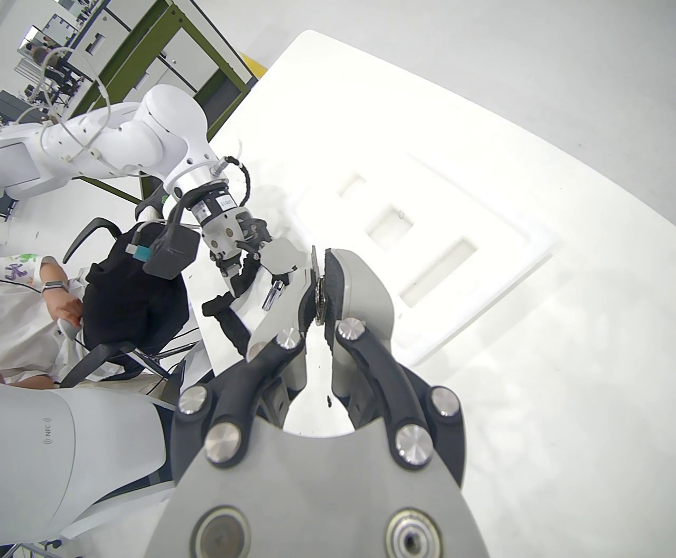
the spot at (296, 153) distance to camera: 48.8 cm.
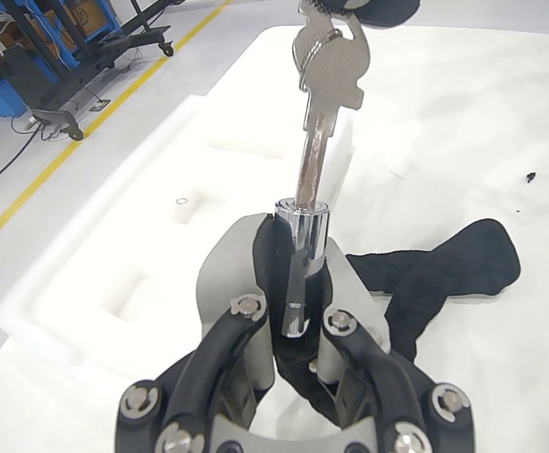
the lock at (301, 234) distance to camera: 9.6 cm.
